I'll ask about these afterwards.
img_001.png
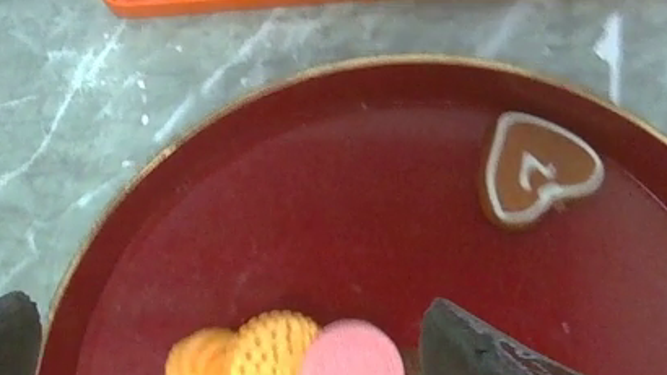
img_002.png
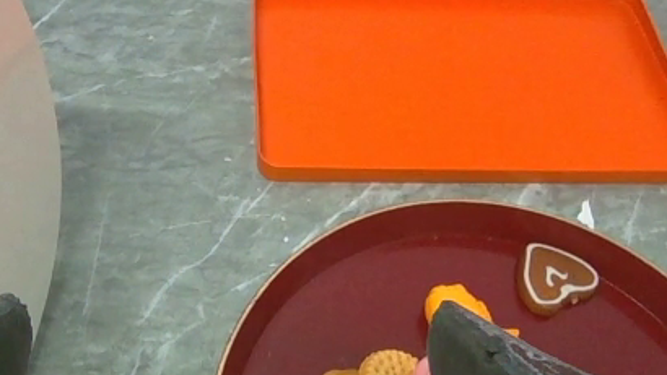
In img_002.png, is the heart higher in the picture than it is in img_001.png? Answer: No
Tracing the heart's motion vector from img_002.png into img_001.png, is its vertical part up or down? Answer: Up
